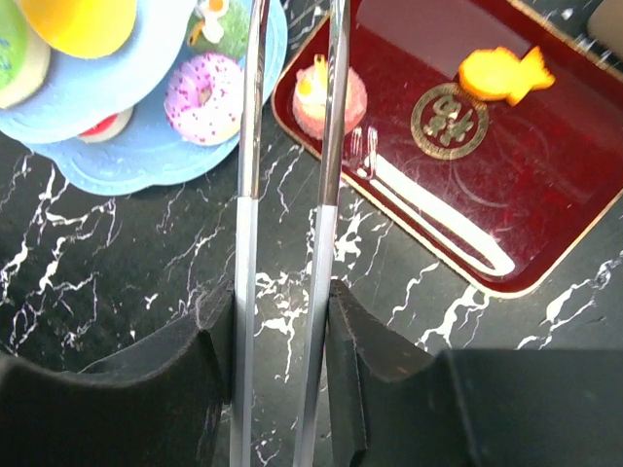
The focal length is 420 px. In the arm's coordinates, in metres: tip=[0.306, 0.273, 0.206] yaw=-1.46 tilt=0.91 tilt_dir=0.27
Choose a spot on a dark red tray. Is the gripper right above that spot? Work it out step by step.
Dark red tray: pixel (498, 197)
Going straight down, the gripper lands at: (339, 263)
Error right in the picture ~ 0.119 m
Error up in the picture ~ 0.050 m
Picture right, in the arm's axes = (cos(yaw), sin(yaw)) = (cos(-1.46), sin(-1.46)) = (0.111, -0.994)
Picture up, in the arm's axes = (-sin(yaw), cos(yaw)) = (0.994, 0.111)
Move = error right * picture right + error up * picture up = 0.119 * (0.111, -0.994) + 0.050 * (0.994, 0.111) = (0.063, -0.113) m
Goal = tip + move = (0.306, 0.273) + (0.063, -0.113) = (0.369, 0.160) m
Length of the move = sqrt(0.063**2 + (-0.113)**2) = 0.129 m
Lined up (within 0.02 m)? 0.129 >= 0.02, so no
